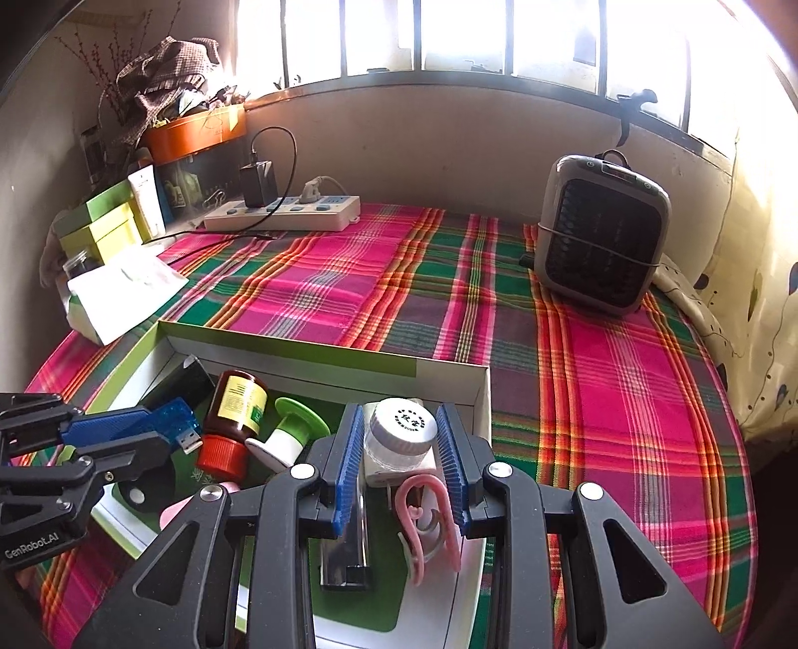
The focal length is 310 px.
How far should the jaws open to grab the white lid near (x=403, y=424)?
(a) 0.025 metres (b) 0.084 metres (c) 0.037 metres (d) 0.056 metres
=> (a)
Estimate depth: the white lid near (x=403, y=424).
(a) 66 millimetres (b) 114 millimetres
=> (b)
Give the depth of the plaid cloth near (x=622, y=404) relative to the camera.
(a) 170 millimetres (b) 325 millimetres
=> (a)
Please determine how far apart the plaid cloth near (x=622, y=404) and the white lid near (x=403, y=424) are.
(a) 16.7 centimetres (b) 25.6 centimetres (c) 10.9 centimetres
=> (a)
